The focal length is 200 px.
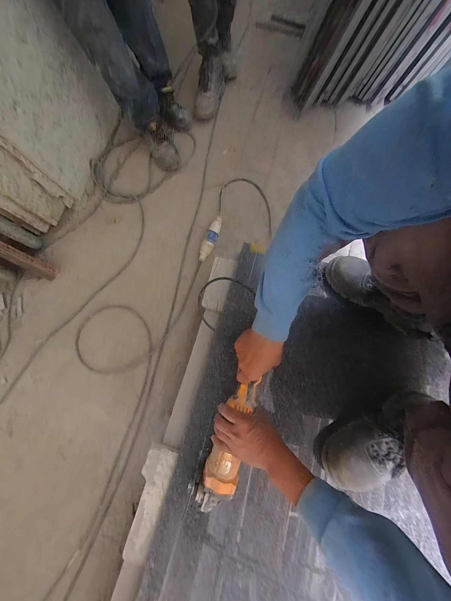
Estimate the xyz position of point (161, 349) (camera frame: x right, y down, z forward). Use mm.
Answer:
(-236, 179, 746)

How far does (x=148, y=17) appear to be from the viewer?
78.3 centimetres

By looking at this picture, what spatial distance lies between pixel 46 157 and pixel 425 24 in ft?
5.149

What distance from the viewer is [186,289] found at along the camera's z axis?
0.795m

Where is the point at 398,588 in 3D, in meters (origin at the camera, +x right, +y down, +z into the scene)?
(0.185, 0.307, 0.216)

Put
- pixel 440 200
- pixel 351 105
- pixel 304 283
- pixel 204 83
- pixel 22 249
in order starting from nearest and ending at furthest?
pixel 440 200 < pixel 304 283 < pixel 22 249 < pixel 204 83 < pixel 351 105

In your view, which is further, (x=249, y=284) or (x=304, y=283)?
(x=249, y=284)

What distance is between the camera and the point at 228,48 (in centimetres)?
109.8

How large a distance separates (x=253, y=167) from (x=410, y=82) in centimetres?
84.7

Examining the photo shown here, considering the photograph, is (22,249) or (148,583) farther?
(22,249)

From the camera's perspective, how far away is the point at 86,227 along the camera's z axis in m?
0.910

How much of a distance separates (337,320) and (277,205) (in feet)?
2.115

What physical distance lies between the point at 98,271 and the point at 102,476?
0.713 meters

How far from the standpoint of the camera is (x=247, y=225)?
86.0 cm

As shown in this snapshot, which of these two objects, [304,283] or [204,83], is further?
[204,83]

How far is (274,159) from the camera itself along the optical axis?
3.057 ft

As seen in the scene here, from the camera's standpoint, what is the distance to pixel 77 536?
0.622 metres

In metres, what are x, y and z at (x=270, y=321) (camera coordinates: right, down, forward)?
(0.073, 0.035, 0.332)

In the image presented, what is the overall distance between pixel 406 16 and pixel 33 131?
4.810 feet

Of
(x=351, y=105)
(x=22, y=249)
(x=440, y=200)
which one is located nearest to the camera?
(x=440, y=200)

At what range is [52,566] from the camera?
1.972 ft

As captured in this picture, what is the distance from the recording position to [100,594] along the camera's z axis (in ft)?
1.976

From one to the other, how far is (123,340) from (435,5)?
1707 mm
